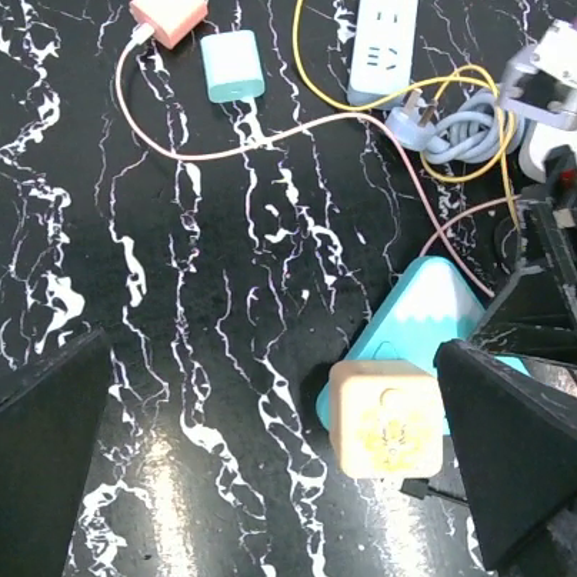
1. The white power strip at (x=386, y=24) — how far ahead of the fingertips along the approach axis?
About 0.334 meters.
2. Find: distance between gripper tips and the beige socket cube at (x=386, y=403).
About 0.168 meters.
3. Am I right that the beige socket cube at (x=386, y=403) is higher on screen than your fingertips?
No.
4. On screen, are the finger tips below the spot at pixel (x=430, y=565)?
No.
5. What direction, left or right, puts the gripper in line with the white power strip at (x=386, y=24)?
Right.
